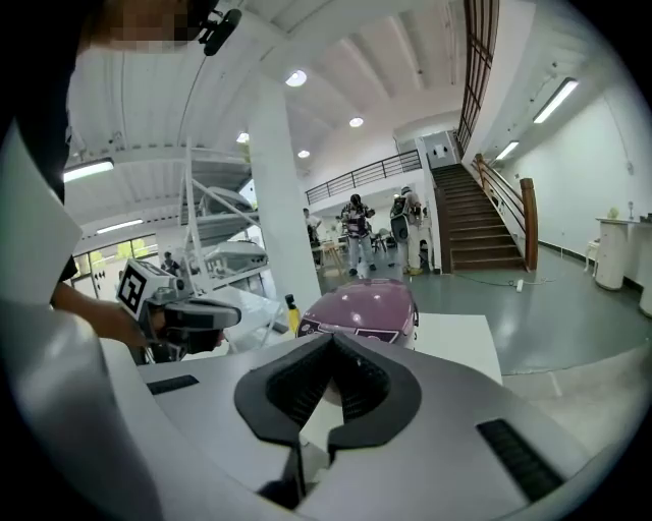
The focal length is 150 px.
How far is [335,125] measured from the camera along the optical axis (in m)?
5.72

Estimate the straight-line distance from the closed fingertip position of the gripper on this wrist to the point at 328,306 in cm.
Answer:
26.2

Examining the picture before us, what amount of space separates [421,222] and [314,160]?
24.136 ft

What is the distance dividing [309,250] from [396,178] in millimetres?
6118

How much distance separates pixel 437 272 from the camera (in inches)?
86.53

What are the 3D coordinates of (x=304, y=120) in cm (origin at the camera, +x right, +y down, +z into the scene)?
(-121.6, -556.9, 486.5)

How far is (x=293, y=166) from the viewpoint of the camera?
102.8 cm

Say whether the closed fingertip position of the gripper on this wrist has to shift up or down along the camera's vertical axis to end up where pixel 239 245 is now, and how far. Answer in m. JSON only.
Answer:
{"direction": "up", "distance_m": 0.150}

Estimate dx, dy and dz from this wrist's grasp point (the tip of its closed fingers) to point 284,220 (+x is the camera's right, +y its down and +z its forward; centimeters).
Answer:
(-32.9, -31.7, 88.9)

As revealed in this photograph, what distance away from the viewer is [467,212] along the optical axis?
8.643 feet

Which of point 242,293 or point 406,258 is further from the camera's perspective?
point 406,258

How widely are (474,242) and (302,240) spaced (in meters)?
2.86

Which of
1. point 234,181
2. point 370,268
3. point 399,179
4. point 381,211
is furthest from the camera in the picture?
point 381,211

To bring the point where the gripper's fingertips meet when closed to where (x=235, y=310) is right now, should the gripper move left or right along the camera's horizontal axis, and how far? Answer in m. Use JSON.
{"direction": "left", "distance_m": 0.131}

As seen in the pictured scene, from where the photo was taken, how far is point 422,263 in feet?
9.21

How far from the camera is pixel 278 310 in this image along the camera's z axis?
48.01 inches

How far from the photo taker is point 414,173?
5.13 metres

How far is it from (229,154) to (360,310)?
4.299 ft

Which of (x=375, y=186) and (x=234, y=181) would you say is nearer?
(x=234, y=181)

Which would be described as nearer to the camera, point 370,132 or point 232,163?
point 232,163

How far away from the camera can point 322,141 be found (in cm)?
679.0

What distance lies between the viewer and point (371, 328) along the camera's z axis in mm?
263

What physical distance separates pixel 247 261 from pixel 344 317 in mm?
1007

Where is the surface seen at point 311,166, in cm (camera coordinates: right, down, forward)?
(-126.1, -506.3, 757.7)

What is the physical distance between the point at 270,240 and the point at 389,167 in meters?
6.66

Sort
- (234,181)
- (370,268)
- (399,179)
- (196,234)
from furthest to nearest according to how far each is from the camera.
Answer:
1. (399,179)
2. (370,268)
3. (234,181)
4. (196,234)

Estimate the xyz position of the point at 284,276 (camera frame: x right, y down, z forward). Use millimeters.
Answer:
(-338, 117, 1015)
